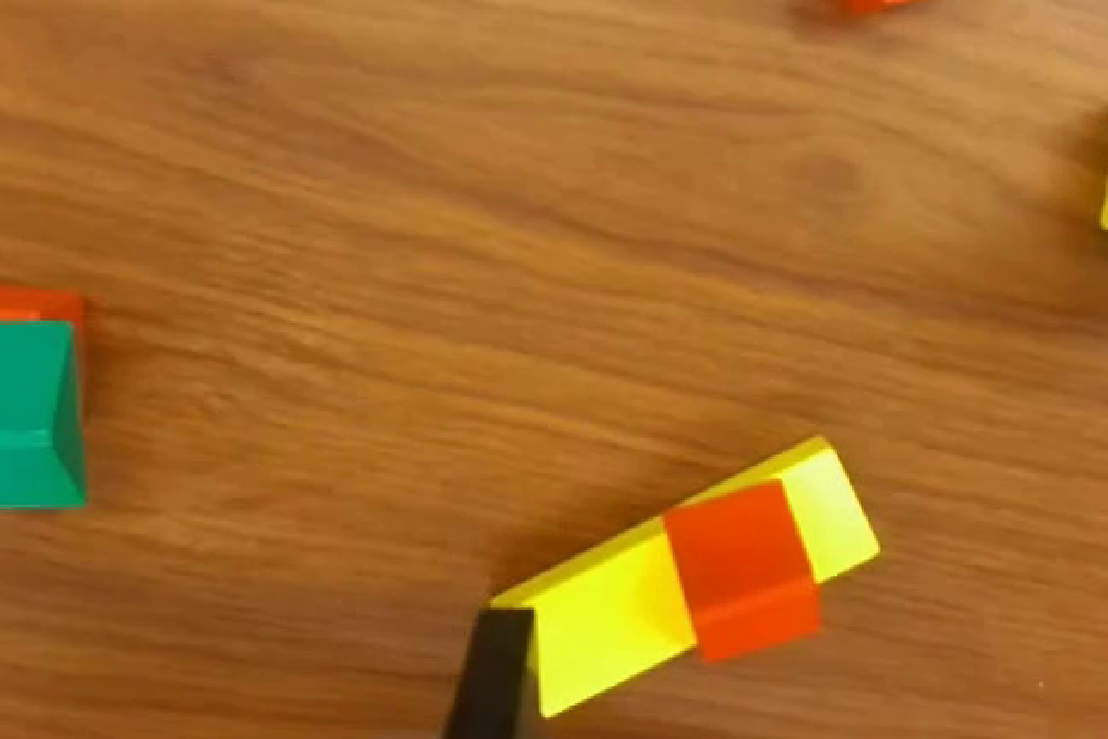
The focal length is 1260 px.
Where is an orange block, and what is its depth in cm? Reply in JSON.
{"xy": [736, 535], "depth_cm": 28.1}
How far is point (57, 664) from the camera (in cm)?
30.9
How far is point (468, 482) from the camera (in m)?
0.303
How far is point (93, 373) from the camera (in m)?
0.289
